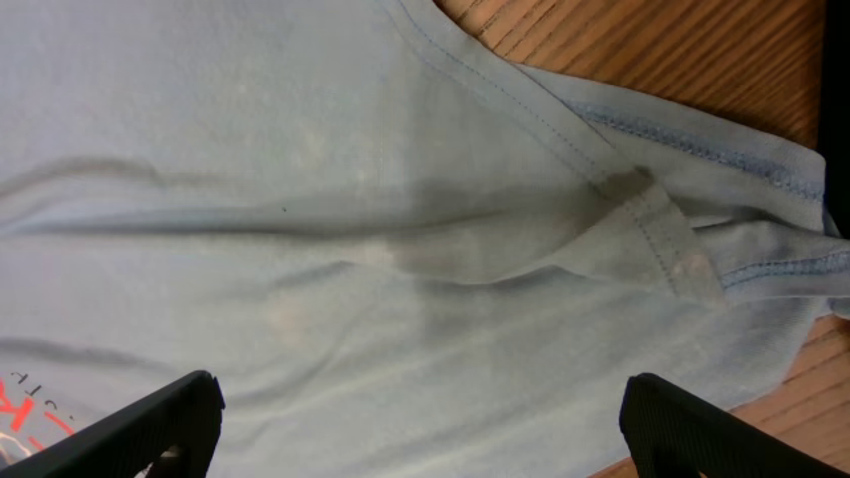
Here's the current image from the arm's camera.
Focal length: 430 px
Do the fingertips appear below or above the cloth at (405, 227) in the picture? Below.
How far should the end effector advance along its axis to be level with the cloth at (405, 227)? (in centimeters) About 10.6 cm.
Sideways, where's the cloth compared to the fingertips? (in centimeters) Left 0.8 cm.
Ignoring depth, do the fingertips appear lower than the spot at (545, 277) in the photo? Yes.
